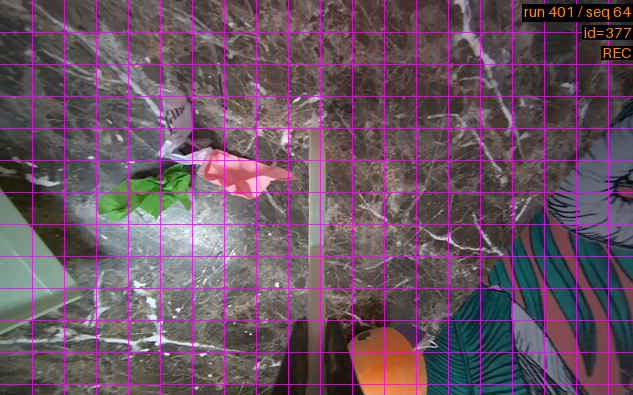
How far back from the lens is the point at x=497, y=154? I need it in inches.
Roughly 11.4 in.

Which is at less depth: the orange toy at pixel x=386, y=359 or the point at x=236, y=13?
The point at x=236, y=13.

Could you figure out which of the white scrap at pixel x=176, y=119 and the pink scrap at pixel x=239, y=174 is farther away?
The pink scrap.

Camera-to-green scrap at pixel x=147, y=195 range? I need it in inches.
Roughly 7.8 in.

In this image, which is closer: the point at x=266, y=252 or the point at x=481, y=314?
The point at x=266, y=252.

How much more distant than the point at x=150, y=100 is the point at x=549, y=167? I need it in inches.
Roughly 5.2 in.

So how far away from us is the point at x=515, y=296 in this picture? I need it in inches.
Roughly 15.2 in.

